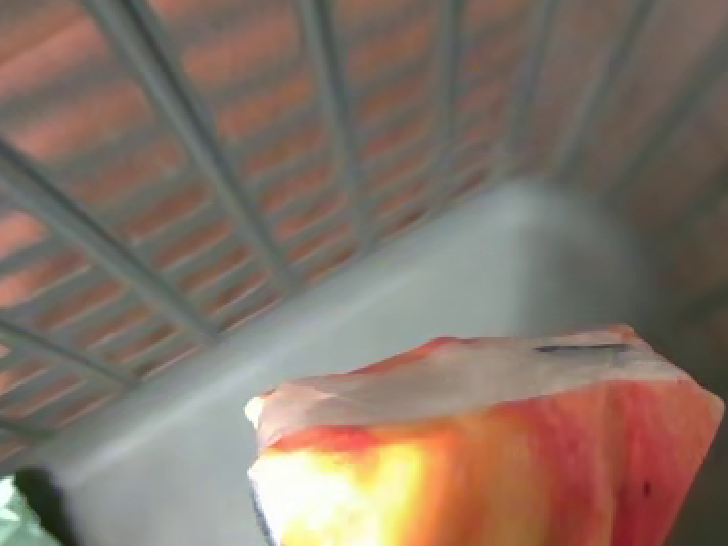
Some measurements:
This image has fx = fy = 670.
Tell me how far into the scene pixel (340, 225) sits, measured from the camera. Answer in a sentence.
The camera sees pixel (340, 225) at a depth of 25 centimetres.
How far does pixel (414, 502) lie from the point of view of this shot? Answer in a sentence.
The picture puts pixel (414, 502) at a depth of 6 centimetres.
How far does pixel (483, 189) sit from pixel (76, 191)? Answer in a sentence.
The 3D distance between pixel (76, 191) and pixel (483, 189) comes to 18 centimetres.
Identify whichever of pixel (571, 497) and pixel (27, 103) lies farther from the camera. Answer in a sentence.
From the camera's viewpoint, the farther of pixel (571, 497) and pixel (27, 103) is pixel (27, 103).
Please estimate how far pixel (340, 225) lies from pixel (414, 502). Answer in a sentence.
A string stretched from pixel (340, 225) to pixel (414, 502) would measure 20 centimetres.
Camera-to-pixel (76, 191) range? Answer in a sentence.
The range from the camera to pixel (76, 191) is 16 centimetres.
How much further from the camera does pixel (483, 189) appear to be than pixel (268, 138)? Answer in a sentence.
Along the optical axis, pixel (483, 189) is offset behind pixel (268, 138) by 11 centimetres.
